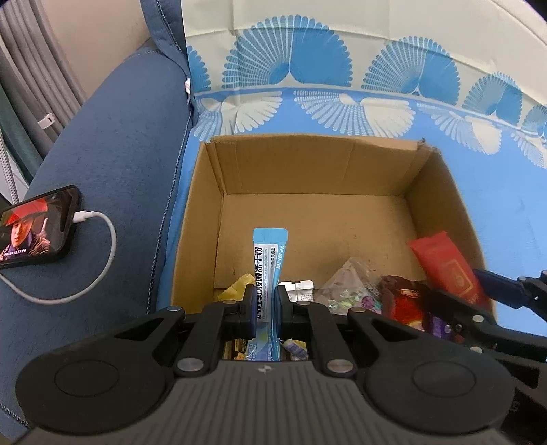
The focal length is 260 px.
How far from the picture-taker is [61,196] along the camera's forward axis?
0.187 meters

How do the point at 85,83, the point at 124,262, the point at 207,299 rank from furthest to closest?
the point at 85,83
the point at 207,299
the point at 124,262

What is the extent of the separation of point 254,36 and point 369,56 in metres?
0.236

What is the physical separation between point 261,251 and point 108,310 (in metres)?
0.158

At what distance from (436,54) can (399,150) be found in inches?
15.30

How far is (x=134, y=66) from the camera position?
14.21 inches

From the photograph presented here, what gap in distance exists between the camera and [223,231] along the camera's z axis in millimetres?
316

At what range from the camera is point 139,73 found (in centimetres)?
34.7

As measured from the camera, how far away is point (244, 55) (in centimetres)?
41.4

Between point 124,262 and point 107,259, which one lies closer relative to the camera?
point 107,259

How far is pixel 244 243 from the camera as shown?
0.309 m

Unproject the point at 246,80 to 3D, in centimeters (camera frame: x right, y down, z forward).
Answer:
(-4.2, -30.3, 46.0)

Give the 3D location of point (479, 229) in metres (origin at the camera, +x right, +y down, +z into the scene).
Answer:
(0.366, 0.002, 0.323)

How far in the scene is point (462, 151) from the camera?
406mm

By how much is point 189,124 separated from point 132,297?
346mm

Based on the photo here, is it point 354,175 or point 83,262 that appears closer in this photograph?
point 83,262

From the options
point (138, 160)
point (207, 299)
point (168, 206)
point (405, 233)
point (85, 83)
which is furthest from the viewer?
point (85, 83)

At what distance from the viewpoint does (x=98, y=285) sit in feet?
0.619

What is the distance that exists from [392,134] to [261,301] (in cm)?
44.5

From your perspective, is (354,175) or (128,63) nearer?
(354,175)

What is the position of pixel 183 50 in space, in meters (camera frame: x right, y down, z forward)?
(-0.162, -0.344, 0.386)

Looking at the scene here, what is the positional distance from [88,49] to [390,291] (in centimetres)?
96.3

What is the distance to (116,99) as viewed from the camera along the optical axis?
305 mm
